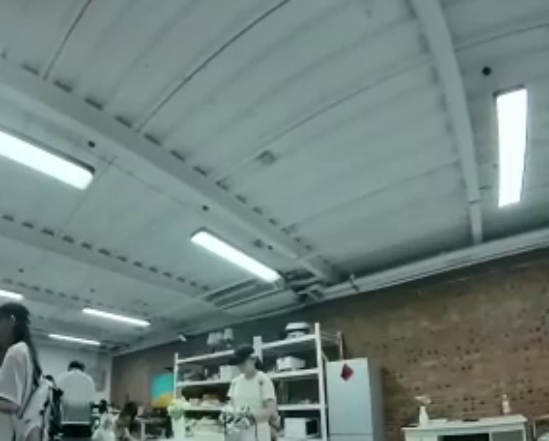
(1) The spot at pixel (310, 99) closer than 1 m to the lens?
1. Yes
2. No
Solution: 2. No
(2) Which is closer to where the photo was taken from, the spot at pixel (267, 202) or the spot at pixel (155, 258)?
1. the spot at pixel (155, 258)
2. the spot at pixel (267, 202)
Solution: 2. the spot at pixel (267, 202)
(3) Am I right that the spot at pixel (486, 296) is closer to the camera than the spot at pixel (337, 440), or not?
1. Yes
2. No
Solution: 2. No
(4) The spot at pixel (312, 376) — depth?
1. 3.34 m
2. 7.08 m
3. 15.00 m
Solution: 1. 3.34 m
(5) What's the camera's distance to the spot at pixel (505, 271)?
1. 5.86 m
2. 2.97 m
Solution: 2. 2.97 m
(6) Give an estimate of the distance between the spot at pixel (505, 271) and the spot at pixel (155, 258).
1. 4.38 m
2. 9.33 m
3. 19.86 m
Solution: 1. 4.38 m
